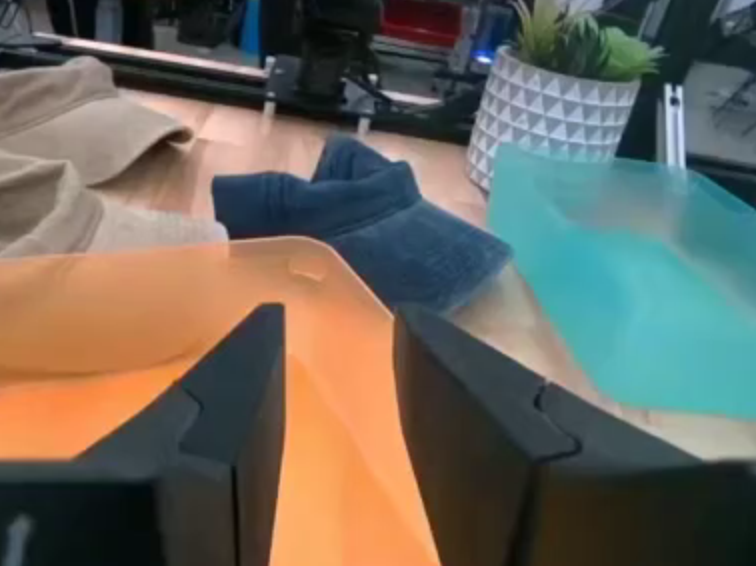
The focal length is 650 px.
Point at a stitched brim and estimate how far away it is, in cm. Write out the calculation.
Pixel: (111, 129)
Opposite edges: (81, 107), (109, 178)
Span in the image = sqrt((109 - 81)**2 + (178 - 107)**2) = 76 px
Real span ~ 6.5 cm
Distance = focal length * real span / span in the image = 650 * 6.5 / 76 = 55.6 cm
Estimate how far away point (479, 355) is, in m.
0.084
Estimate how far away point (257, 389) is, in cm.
7.4
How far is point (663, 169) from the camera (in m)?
0.569
